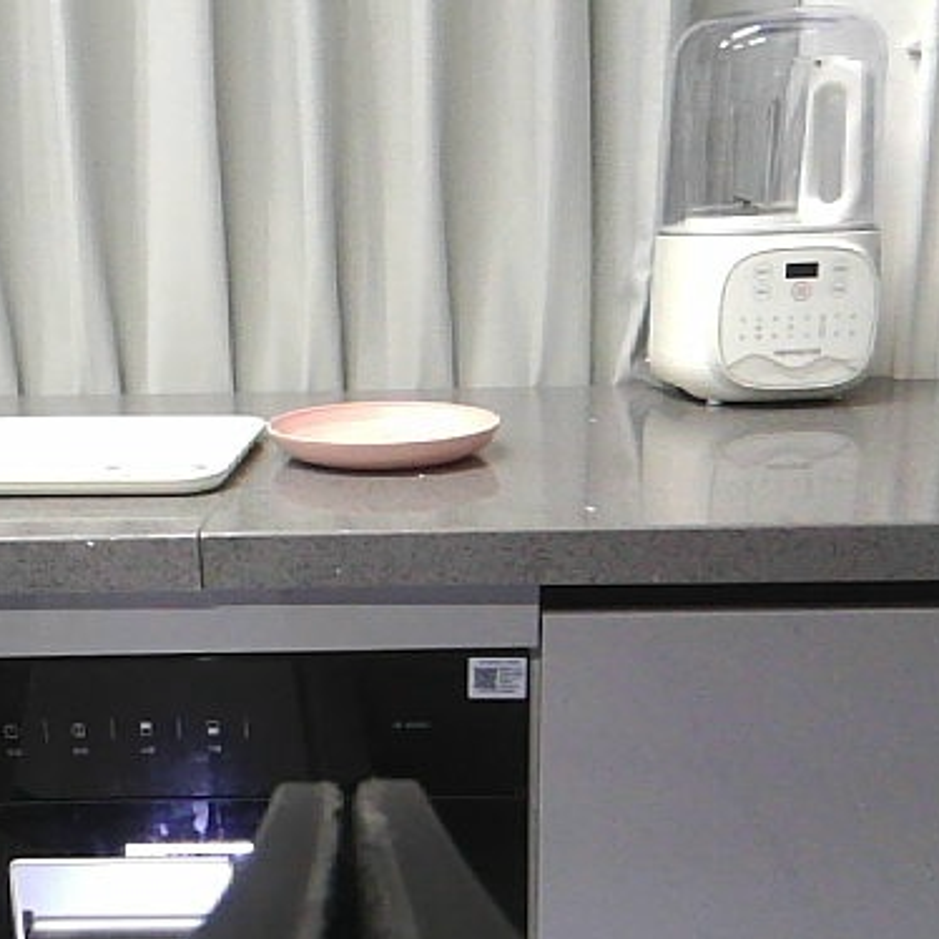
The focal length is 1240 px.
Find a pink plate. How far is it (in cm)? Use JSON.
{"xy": [342, 450], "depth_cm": 98.1}
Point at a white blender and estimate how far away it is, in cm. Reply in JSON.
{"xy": [767, 249], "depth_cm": 118.0}
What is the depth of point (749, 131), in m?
1.300
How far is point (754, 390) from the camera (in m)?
1.224
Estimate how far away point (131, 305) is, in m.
1.442
